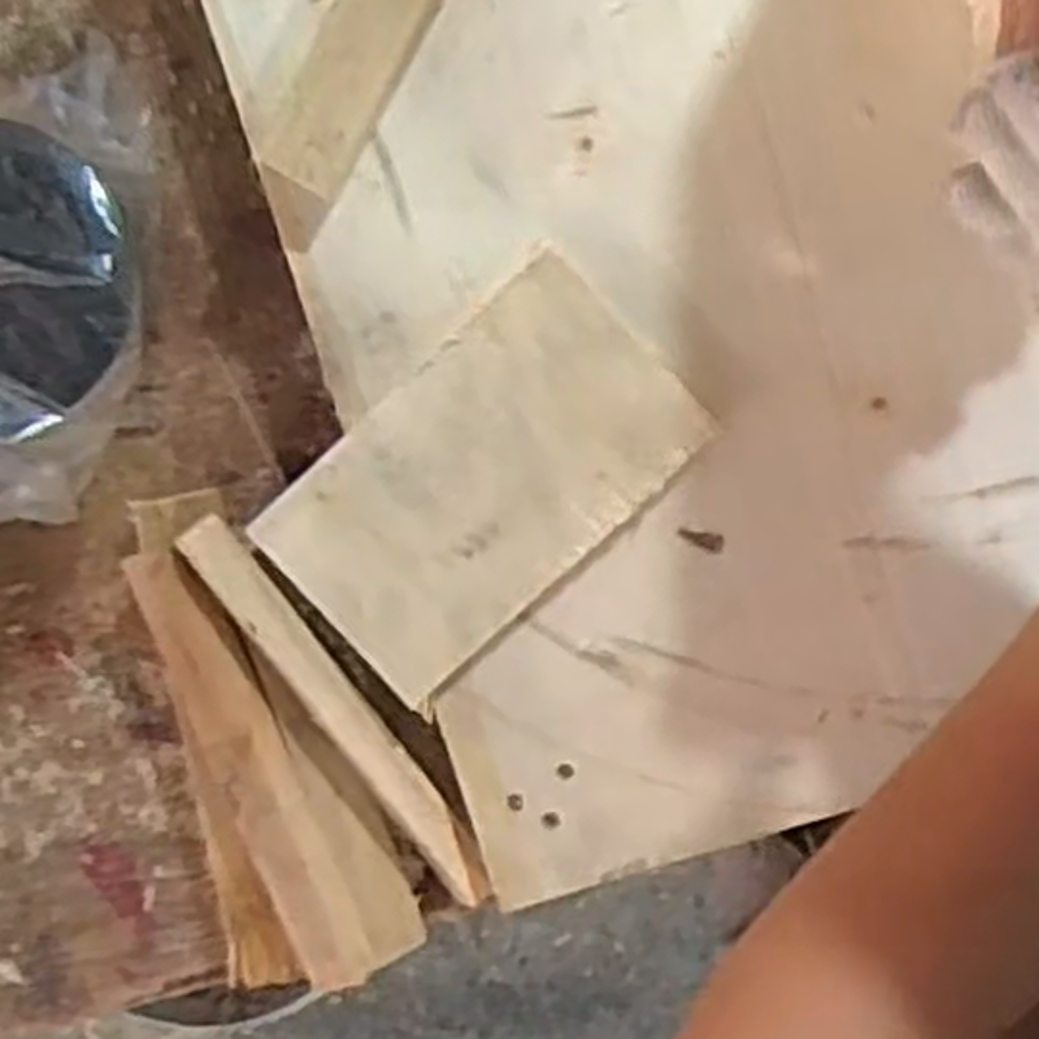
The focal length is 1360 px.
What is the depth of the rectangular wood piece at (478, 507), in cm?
50.5
